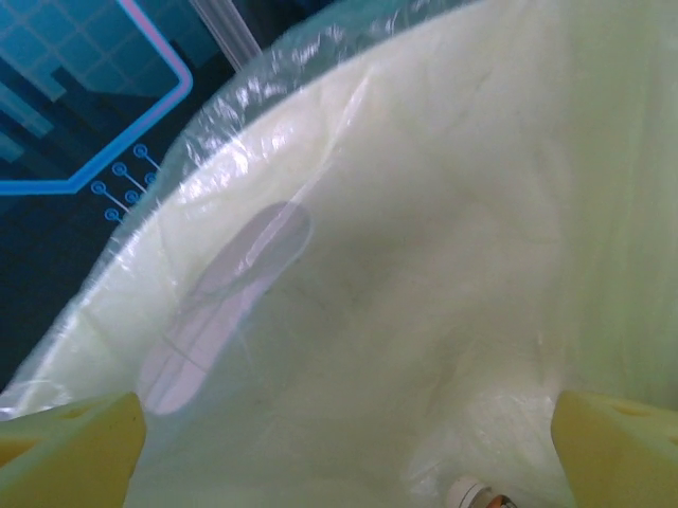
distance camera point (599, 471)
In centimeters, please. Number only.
7.8

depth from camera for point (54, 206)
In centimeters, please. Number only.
52.7

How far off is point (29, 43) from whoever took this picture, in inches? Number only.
17.1

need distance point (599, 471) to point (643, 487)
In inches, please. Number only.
0.5

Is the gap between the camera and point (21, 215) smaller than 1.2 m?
Yep

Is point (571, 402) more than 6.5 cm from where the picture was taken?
Yep

